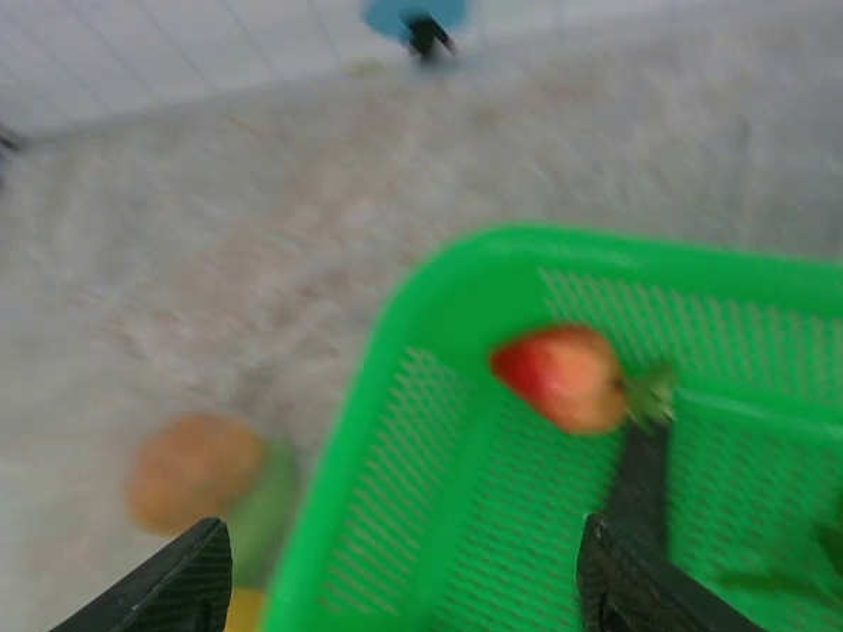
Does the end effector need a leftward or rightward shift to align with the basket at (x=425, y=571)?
right

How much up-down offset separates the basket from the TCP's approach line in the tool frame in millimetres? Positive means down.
+173

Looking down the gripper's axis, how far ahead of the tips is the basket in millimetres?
150

